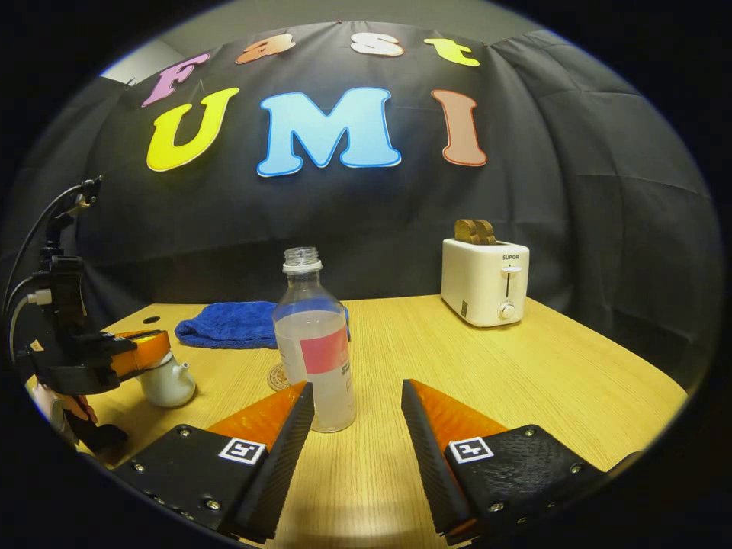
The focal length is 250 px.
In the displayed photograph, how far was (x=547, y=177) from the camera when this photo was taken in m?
0.530

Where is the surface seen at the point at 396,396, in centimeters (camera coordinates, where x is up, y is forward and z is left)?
(-15.7, 24.4, -3.6)

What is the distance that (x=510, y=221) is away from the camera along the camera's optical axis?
56.8 cm

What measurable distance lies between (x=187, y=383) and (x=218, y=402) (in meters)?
0.047

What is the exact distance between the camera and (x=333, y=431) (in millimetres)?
189

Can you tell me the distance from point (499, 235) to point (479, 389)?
1.640ft

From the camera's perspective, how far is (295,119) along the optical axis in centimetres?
50.5

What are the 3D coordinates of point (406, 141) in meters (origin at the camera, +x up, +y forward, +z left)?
(0.386, 0.534, -0.107)

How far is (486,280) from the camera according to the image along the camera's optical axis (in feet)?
1.195

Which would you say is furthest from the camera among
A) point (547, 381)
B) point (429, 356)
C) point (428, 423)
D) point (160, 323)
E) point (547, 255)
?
point (547, 255)

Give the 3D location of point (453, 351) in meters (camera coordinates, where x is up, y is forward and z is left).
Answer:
(-0.130, 0.332, -0.131)

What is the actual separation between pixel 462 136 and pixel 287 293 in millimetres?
651

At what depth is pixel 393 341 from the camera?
1.272 ft

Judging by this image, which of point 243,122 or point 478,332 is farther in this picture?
point 243,122

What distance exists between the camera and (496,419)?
17.9 centimetres

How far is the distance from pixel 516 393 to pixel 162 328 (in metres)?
0.712

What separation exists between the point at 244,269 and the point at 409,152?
1.804 ft

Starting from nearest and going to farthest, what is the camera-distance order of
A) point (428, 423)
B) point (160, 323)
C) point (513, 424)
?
point (428, 423), point (513, 424), point (160, 323)

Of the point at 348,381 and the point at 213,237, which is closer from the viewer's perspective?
the point at 348,381

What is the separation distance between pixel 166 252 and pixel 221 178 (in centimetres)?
30.0

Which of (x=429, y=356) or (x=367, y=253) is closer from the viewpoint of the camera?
(x=429, y=356)

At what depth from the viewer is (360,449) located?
0.165 m

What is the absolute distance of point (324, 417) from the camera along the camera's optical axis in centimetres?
18.1
